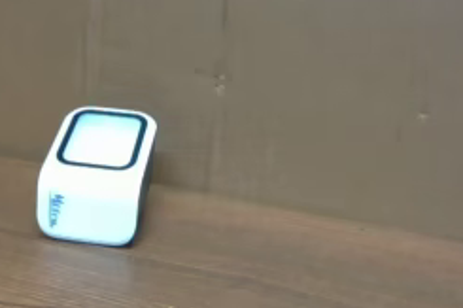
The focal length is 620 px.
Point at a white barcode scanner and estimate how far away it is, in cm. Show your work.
Location: (95, 174)
Opposite edges: (42, 167), (149, 182)
Size in pixels = √((149 - 42)² + (182 - 167)²) = 108 px
Actual size ≈ 9.4 cm
Depth = focal length × actual size / size in pixels = 620 × 9.4 / 108 = 54.0 cm
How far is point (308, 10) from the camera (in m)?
0.564
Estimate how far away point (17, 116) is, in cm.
71.8
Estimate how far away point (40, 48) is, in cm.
67.4
